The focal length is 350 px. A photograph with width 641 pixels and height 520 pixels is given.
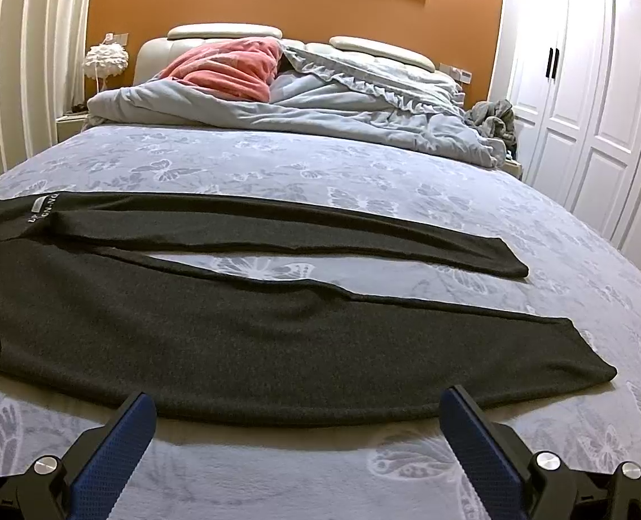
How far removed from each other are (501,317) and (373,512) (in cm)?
26.8

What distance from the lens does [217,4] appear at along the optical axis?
159.7cm

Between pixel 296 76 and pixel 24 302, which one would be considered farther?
pixel 296 76

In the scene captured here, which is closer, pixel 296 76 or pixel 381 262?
pixel 381 262

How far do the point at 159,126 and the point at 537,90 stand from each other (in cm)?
213.8

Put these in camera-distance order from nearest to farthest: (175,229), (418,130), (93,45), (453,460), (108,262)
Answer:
(453,460), (108,262), (175,229), (418,130), (93,45)

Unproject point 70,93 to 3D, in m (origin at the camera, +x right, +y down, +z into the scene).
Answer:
(-1.539, -1.107, 1.595)

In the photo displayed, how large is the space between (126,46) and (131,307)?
219.3cm

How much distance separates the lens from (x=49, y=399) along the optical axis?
0.170m

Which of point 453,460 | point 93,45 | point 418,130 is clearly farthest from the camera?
point 93,45

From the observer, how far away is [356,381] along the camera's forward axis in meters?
0.240

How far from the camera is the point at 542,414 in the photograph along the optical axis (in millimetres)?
230

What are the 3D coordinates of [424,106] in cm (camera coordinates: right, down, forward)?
(47.4, -69.7, 141.3)

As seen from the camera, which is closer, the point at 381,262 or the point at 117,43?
the point at 381,262

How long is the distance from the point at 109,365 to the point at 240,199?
1.035ft

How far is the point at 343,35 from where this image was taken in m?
1.782

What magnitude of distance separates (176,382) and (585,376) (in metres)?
0.386

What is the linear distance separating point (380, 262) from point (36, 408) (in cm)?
36.6

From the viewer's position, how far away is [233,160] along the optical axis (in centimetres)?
71.4

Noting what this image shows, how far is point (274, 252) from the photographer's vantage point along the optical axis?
38.8 cm

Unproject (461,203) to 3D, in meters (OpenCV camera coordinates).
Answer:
(0.305, -0.127, 0.706)

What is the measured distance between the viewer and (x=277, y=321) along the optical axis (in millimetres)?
283

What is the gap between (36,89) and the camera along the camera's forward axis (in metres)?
1.184
